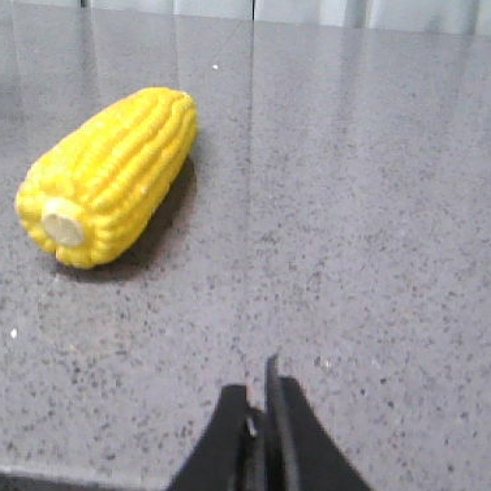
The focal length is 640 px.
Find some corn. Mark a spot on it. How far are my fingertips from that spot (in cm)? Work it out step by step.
Where the fingertips would meet: pixel (266, 431), depth ≈ 11.7 cm
Corn: pixel (90, 196), depth ≈ 25.2 cm
Ahead = object depth - fingertip depth = 25.2 - 11.7 = 13.5 cm
Right of the fingertips ≈ -6.5 cm
Down from the fingertips ≈ -5.5 cm
Total distance = √(ahead² + right² + down²) = √(13.5² + (-6.5)² + (-5.5)²) = 16.0 cm
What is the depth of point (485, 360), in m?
0.238
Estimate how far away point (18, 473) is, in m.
0.188
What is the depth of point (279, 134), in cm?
42.5
